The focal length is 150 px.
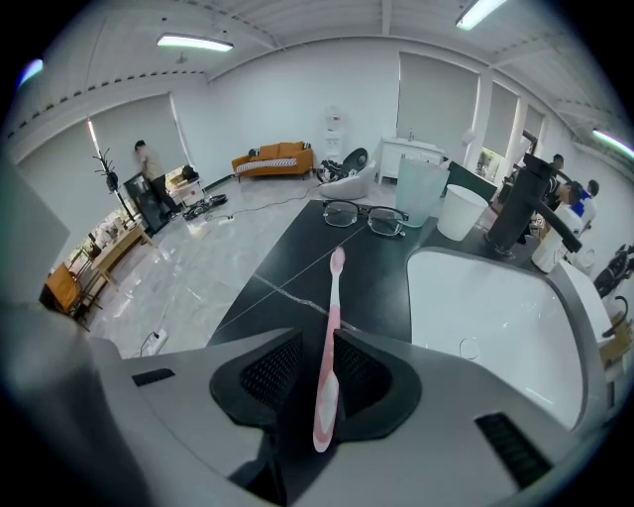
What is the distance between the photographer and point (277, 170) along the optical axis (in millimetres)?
2760

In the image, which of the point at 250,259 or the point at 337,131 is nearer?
the point at 250,259

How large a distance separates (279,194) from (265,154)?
154.1cm

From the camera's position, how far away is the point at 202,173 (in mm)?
2814

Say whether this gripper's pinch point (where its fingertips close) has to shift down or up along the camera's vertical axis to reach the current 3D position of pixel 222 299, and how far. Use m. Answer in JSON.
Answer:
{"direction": "down", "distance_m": 0.289}

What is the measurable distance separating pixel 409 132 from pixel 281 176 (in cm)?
277.2

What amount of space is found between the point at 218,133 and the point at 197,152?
2.607 feet

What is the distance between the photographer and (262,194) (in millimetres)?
2394

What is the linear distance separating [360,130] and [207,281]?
336.2 centimetres

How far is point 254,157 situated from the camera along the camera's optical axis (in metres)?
3.06

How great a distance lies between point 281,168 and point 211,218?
1.65 metres

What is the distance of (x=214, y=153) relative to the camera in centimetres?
288.4

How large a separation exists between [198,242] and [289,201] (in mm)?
1354

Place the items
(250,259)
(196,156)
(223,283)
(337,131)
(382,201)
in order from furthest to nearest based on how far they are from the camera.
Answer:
(196,156), (337,131), (382,201), (250,259), (223,283)

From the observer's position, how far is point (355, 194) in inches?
75.87

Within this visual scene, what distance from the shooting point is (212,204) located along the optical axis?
2172 mm

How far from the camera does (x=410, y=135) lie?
2.02 metres

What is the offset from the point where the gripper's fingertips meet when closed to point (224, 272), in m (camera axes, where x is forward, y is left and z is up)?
(1.112, 0.839, -0.101)

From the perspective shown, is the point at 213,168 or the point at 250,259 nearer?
the point at 250,259

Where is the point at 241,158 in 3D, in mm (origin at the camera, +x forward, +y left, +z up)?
(2937, 1811, 2304)

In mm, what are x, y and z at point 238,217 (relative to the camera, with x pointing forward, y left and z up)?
(1900, 1108, 538)

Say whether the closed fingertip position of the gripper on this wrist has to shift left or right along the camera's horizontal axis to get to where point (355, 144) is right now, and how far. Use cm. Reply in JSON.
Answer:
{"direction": "right", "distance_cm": 74.4}

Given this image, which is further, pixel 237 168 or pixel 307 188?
pixel 237 168

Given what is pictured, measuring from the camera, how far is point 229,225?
1.78m

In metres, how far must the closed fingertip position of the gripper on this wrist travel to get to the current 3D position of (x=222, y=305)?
1.18

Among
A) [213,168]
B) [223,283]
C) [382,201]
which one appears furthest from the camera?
[213,168]

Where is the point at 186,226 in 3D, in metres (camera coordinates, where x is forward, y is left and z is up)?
(1.880, 2.064, 0.468)
